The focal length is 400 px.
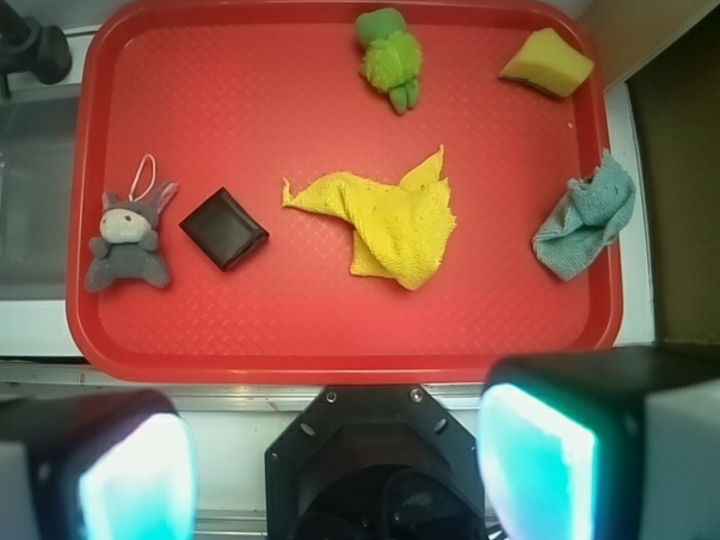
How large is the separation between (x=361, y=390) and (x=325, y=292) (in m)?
0.083

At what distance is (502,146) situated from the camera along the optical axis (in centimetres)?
34.7

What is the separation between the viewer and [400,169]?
1.111 feet

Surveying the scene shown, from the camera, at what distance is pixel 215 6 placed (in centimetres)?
32.6

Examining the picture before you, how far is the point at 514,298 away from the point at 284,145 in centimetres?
23.3

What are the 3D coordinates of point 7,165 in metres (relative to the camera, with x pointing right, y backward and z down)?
(-0.326, -0.325, -0.098)

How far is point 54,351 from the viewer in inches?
12.33

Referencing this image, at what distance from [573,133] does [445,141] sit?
0.388ft

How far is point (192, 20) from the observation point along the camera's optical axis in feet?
1.101

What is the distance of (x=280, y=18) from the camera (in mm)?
341

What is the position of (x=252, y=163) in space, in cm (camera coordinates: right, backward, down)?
(-9.1, -33.1, -9.1)

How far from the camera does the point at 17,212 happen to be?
32.2cm

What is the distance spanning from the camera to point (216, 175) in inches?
12.90

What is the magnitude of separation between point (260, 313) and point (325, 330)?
0.054 metres

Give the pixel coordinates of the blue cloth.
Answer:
(585,216)
